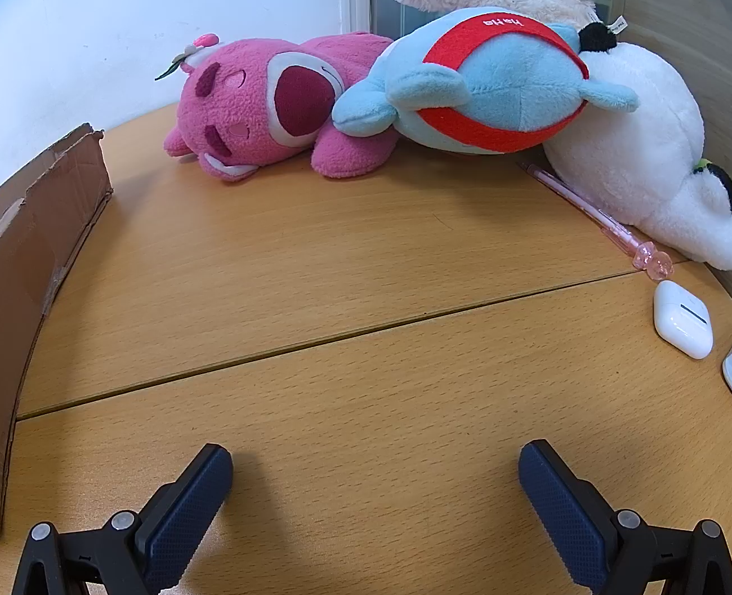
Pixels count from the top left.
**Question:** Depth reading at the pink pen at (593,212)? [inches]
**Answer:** 9.1

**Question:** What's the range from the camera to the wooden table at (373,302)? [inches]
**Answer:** 6.8

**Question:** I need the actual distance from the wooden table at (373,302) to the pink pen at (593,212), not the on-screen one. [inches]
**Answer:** 8.0

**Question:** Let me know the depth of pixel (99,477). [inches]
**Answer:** 4.3

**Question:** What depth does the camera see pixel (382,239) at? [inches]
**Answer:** 8.2

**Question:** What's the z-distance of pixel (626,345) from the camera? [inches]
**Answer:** 5.9

